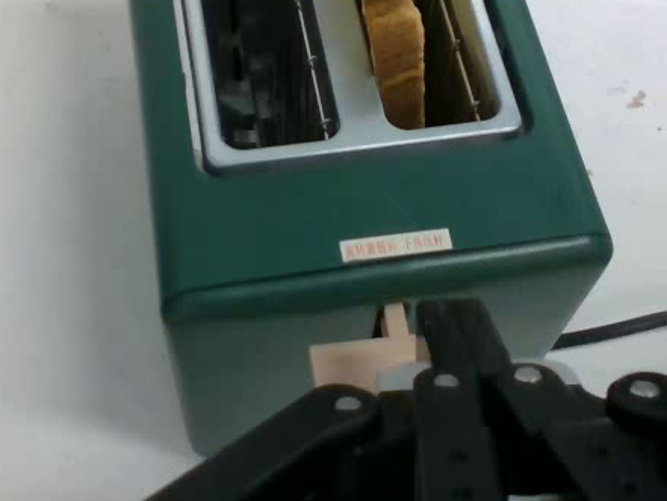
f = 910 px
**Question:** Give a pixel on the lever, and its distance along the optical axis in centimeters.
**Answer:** (354, 364), 24.5 centimeters

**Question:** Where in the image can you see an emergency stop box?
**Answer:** No emergency stop box in this image

